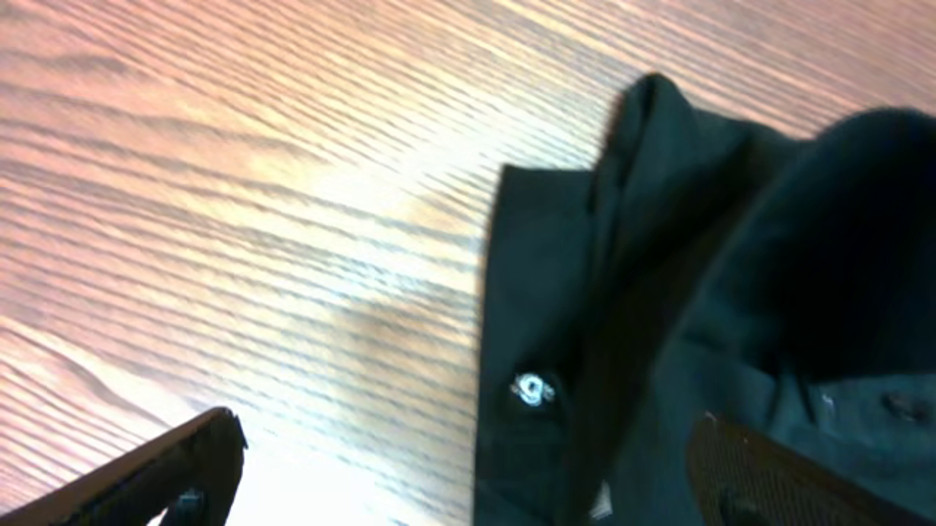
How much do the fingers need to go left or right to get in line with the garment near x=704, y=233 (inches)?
4.0 in right or so.
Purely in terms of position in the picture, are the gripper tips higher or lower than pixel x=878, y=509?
In the picture, the gripper tips appear higher than pixel x=878, y=509.
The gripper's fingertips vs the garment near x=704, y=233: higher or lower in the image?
In the image, the gripper's fingertips appear lower than the garment near x=704, y=233.
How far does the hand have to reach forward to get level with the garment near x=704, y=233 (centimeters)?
11.7 cm.
